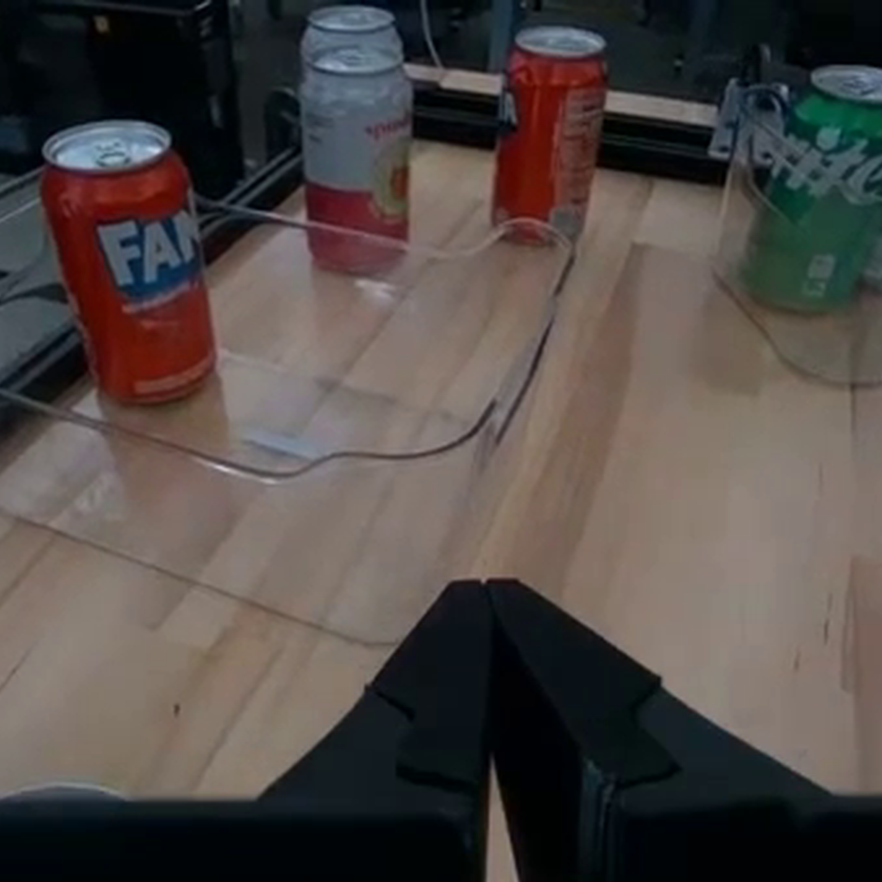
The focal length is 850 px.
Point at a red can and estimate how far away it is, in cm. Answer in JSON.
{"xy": [115, 178], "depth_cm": 34.8}
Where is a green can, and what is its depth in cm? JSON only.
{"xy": [844, 147], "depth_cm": 43.1}
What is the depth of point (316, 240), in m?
0.53
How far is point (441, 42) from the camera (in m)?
2.74
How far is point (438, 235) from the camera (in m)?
0.58
